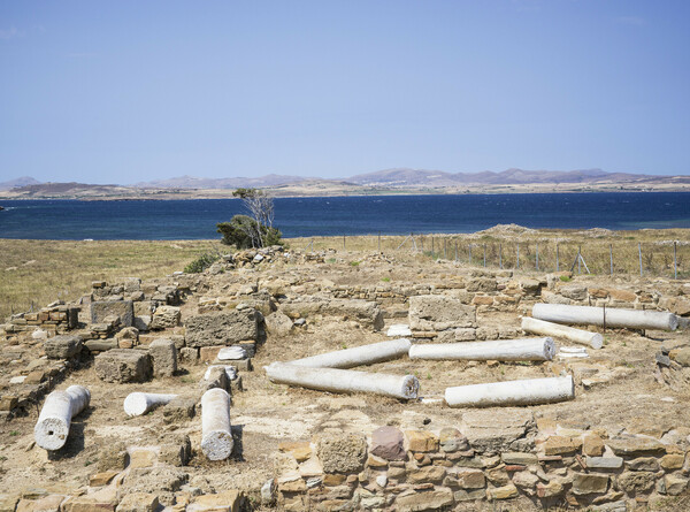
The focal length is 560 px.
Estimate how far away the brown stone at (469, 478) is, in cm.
608.6
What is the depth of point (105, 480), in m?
6.023
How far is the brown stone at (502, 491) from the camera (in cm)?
608.6
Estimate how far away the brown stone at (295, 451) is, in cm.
632.8
